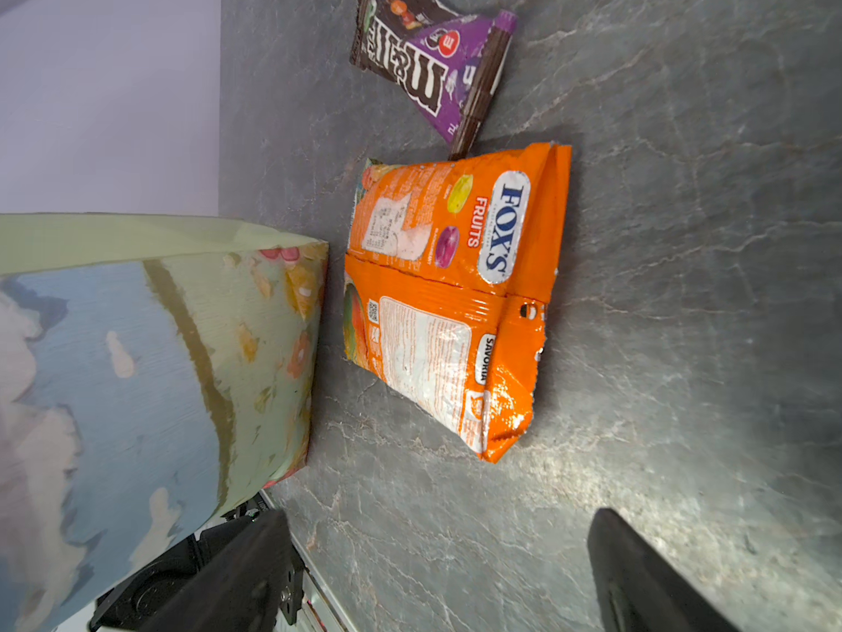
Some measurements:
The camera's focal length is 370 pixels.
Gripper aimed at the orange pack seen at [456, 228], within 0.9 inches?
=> no
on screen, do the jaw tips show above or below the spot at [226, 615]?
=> above
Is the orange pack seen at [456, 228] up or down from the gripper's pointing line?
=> up
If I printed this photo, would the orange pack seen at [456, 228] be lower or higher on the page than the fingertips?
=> higher
